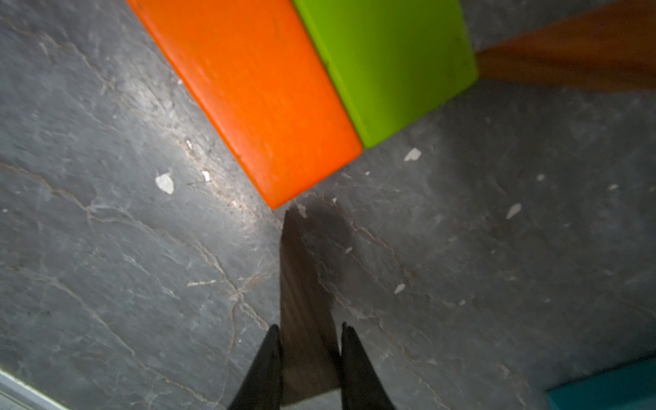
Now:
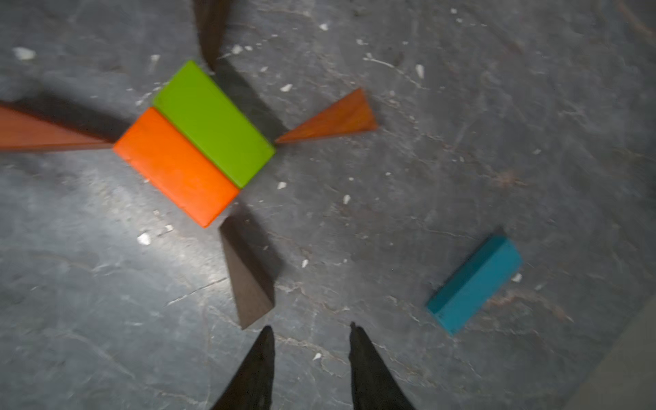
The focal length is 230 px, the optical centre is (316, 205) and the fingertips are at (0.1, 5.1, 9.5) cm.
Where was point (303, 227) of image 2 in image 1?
[421, 235]
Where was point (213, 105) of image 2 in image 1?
out of view
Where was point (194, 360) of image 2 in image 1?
[210, 359]
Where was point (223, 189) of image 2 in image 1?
[329, 140]
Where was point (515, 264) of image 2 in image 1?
out of view
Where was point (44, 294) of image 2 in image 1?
[19, 223]
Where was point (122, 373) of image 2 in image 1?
[120, 346]
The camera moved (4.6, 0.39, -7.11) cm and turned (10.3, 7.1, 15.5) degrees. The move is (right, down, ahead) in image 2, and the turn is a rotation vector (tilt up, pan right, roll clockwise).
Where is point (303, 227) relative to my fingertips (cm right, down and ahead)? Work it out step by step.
Same point in image 1: (421, 235)
Lens distortion: small
Corrected for the turn = (421, 235) rotated by (-10.3, -7.1, -15.5) degrees = (400, 250)
Parallax in x = 400 - 303 = 97 px
Pixels from centre = 400 - 316 = 84 px
Depth = (focal length × move right - pixels from centre × move ahead) / parallax = (230 × 4.6 - 84 × (-7.11)) / 97 = (1058 - (-597.24)) / 97 = 1655.24 / 97 = 17.1 cm
Right of the camera ≈ -0.9 cm
Down from the camera ≈ 1.5 cm
Offset = (right, down, depth) - fingertips = (-0.9, 1.5, 17.1) - (0.1, 5.1, 9.5) = (-1.0, -3.6, 7.6) cm
Between the fingers? no
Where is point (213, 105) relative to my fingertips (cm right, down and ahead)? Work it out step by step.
Same point in image 1: out of view, so can't triangulate
Depth ≈ 12.1 cm
Right of the camera ≈ -5.4 cm
Down from the camera ≈ -4.9 cm
Offset = (right, down, depth) - fingertips = (-5.4, -4.9, 12.1) - (0.1, 5.1, 9.5) = (-5.5, -10.0, 2.6) cm
Between the fingers? no
